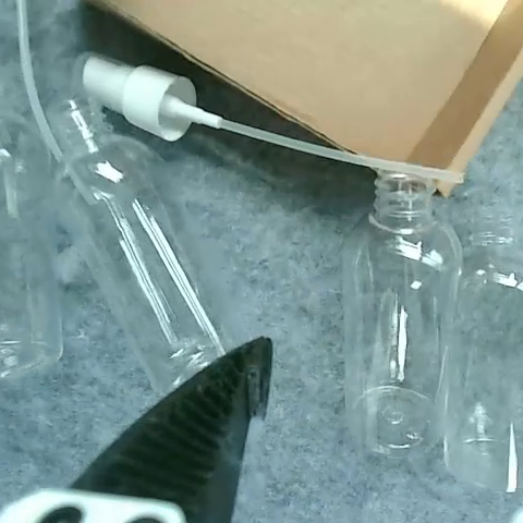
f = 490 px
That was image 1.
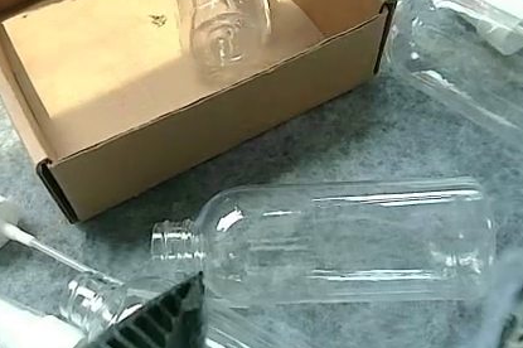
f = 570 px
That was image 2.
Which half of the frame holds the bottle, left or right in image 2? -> Right
